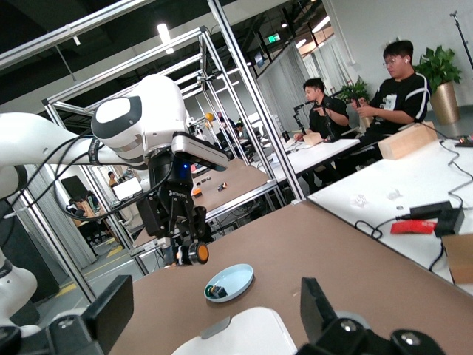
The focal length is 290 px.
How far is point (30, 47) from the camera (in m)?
1.151
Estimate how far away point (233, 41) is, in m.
1.288
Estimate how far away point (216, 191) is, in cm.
264.3
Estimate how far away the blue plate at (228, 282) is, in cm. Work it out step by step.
True size ≈ 18.0 cm
Edge pixels: (204, 296), (253, 272)
Size in pixels = √((253 - 204)² + (296 - 272)²) = 55 px
Distance = focal length · true size / size in pixels = 290 · 18.0 / 55 = 94.9 cm
